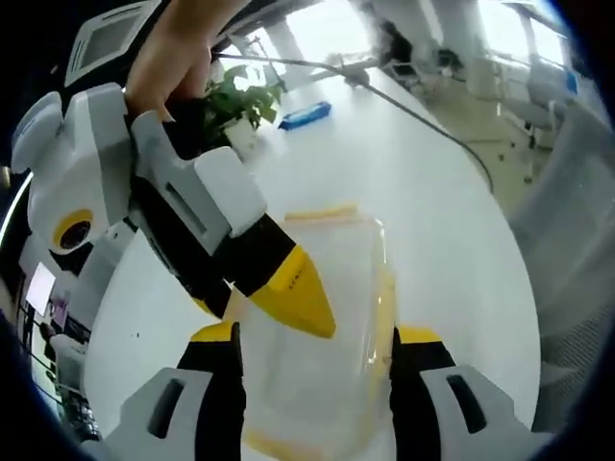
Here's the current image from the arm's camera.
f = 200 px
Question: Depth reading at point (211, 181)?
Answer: That's 2.4 inches.

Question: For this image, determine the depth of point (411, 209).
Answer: Estimated at 8.8 inches.

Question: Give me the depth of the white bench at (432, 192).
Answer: Around 8.9 inches.

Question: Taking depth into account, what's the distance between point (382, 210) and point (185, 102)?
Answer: Somewhere around 9.0 inches.

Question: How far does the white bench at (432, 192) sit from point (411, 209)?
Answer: It comes to 1.7 inches.

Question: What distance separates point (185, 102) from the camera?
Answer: Approximately 3.3 inches.

